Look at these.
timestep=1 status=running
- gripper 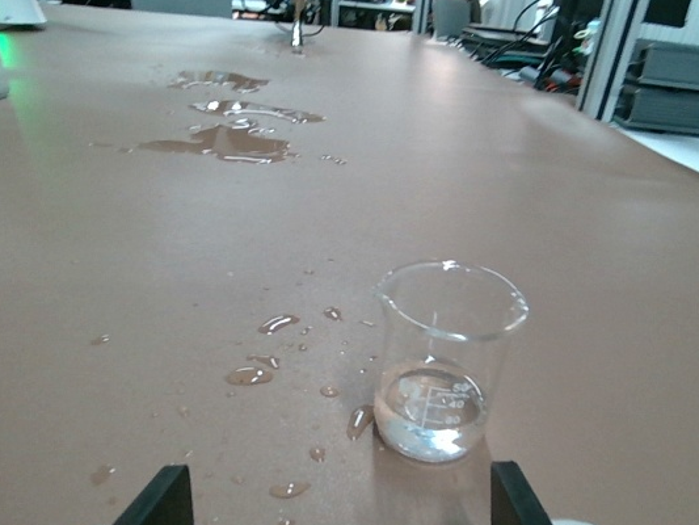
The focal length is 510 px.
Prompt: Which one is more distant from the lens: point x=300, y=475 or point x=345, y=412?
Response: point x=345, y=412

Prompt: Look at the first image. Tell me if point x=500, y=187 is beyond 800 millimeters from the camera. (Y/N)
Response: N

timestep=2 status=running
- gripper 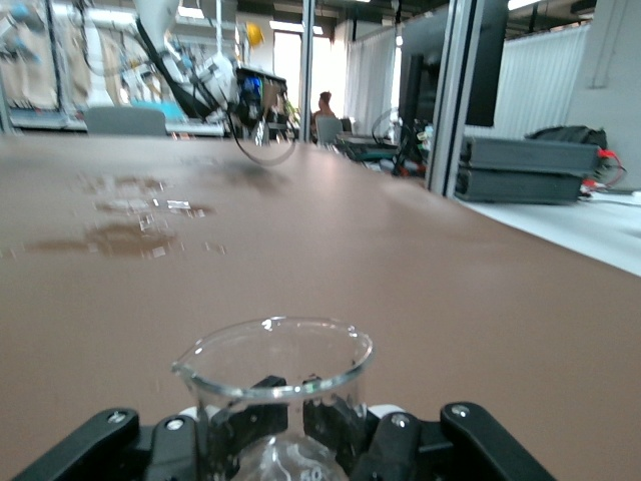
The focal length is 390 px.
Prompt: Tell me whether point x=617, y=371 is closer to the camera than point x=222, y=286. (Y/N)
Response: Y

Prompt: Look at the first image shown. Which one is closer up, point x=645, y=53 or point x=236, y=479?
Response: point x=236, y=479

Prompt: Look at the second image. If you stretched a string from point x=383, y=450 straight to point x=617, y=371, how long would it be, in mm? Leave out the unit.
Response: 213

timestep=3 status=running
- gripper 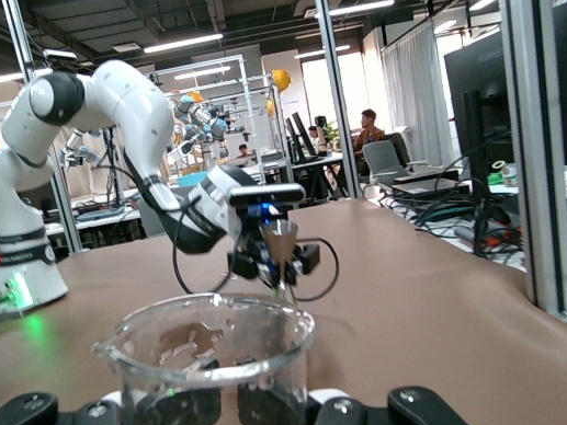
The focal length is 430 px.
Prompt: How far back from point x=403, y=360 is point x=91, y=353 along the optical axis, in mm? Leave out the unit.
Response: 173

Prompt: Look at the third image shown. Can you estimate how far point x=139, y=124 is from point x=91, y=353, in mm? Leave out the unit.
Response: 406

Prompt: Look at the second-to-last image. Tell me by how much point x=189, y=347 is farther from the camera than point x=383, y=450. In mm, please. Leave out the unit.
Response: 132

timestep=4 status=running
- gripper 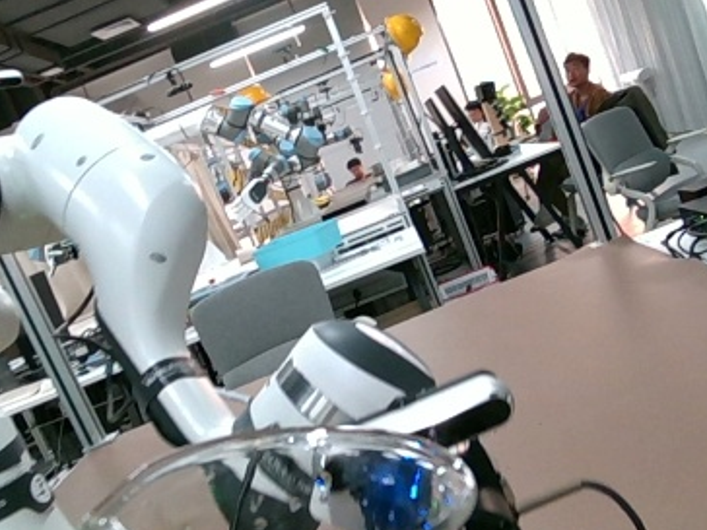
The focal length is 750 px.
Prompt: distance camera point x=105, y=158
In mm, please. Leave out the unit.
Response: 662

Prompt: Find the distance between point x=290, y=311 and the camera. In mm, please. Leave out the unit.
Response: 2443

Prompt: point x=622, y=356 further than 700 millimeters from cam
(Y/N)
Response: Y

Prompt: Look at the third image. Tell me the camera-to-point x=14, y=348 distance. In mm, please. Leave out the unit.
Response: 784

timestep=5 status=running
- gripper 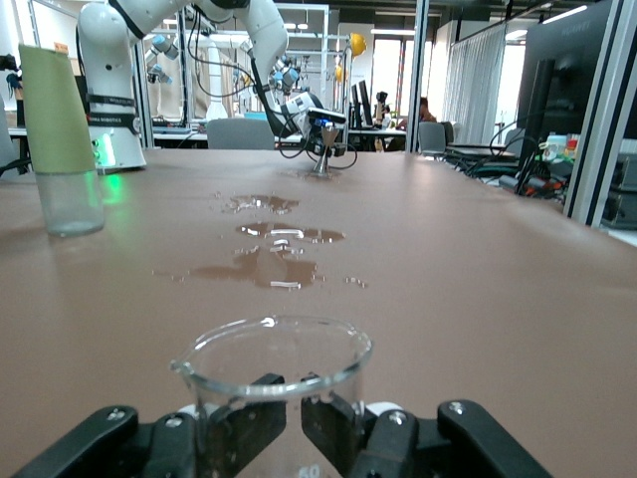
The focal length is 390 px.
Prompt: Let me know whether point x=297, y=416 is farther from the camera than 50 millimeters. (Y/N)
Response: Y

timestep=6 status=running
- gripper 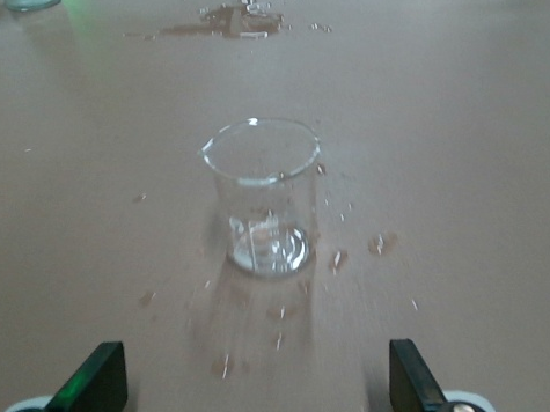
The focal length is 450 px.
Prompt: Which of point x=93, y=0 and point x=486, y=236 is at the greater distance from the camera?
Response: point x=93, y=0

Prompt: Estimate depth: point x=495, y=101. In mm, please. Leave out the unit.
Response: 326

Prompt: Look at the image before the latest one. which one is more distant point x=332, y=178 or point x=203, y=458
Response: point x=332, y=178

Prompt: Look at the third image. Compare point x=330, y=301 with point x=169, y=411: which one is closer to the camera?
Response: point x=169, y=411

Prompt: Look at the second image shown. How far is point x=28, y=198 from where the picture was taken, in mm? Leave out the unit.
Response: 542

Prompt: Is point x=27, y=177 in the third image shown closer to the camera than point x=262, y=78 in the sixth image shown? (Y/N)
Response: N

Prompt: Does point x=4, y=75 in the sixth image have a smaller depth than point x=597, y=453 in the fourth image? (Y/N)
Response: Y

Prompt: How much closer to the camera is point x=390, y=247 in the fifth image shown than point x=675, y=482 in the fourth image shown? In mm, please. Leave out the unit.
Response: 116

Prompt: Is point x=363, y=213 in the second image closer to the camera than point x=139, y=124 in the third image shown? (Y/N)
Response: Y

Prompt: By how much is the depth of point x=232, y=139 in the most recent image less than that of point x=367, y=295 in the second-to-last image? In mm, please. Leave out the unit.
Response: 64

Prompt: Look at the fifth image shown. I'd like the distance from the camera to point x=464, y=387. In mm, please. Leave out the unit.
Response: 250

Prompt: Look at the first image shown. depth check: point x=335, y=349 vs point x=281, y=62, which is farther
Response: point x=281, y=62

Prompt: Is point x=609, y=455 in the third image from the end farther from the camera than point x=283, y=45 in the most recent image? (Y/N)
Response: Y

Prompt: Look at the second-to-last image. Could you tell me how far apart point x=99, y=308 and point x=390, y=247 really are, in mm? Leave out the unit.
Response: 342

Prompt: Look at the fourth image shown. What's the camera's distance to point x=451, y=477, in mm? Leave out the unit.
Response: 123

